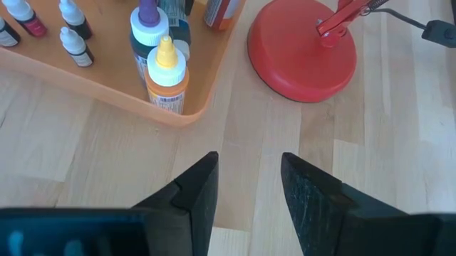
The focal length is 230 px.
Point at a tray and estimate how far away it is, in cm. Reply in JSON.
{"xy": [116, 67], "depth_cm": 25.2}
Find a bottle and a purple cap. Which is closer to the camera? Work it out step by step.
Bottle: pixel (73, 16), depth: about 21.8 cm
Purple cap: pixel (149, 15), depth: about 16.1 cm
Compare the depths: 16.1 < 21.8
Closer to the camera: purple cap
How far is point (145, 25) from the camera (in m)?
0.17
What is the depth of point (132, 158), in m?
0.23
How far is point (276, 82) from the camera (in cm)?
27.8
